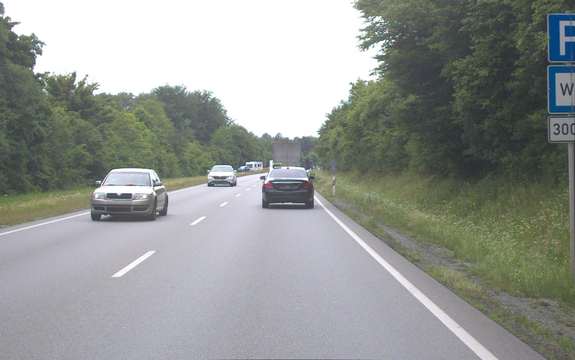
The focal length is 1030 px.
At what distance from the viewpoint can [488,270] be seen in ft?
47.8

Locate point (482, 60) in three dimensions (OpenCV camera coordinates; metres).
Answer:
(5.35, -3.11, 27.86)

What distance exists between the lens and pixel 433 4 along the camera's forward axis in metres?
29.6

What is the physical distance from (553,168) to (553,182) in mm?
449

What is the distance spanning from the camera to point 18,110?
61.4 m

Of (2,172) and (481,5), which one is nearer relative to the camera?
(481,5)

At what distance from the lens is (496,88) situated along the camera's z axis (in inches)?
1093

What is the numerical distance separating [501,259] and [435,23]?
2073cm

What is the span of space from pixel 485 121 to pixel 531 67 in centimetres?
537

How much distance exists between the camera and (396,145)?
65096mm

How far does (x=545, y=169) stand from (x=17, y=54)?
45.3 meters

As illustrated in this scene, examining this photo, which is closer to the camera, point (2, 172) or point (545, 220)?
point (545, 220)

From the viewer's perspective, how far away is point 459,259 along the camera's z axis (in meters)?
17.4

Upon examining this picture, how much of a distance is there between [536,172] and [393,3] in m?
8.55

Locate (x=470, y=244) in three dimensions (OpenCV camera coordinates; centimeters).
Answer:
(354, 128, 1961)

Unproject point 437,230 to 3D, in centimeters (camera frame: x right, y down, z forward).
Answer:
(340, 120, 2294)

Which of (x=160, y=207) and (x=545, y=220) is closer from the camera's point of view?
(x=545, y=220)

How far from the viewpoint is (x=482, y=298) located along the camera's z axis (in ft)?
38.9

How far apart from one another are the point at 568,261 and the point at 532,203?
9.93m

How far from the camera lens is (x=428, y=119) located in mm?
38333

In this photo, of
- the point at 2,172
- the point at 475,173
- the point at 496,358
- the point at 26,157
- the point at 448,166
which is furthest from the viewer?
the point at 26,157

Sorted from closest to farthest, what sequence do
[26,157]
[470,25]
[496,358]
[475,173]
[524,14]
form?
[496,358], [524,14], [470,25], [475,173], [26,157]

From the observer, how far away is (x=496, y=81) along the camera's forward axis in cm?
2748
